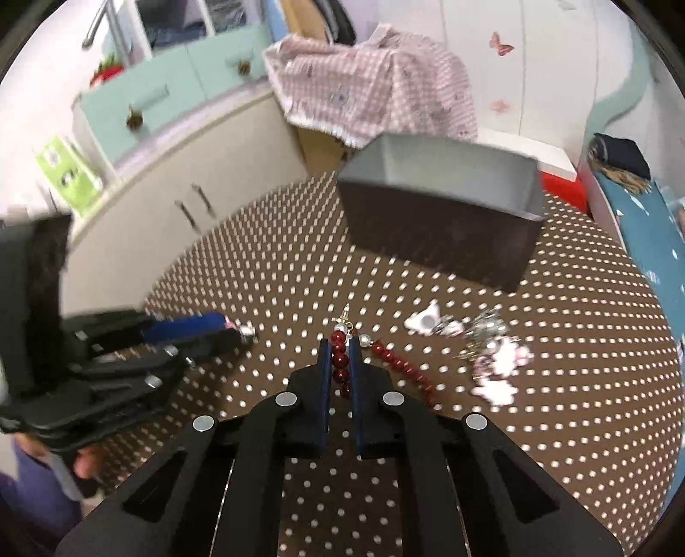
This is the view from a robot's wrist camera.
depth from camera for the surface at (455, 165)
It's roughly 8.0 inches from the lens.
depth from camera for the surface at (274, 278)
It's roughly 8.9 inches from the lens.
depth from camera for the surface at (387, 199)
It's roughly 6.5 inches from the lens.
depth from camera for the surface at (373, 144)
It's roughly 8.1 inches from the lens.
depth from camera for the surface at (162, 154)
It's roughly 20.3 inches from the lens.
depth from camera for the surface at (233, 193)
It's roughly 30.1 inches from the lens.
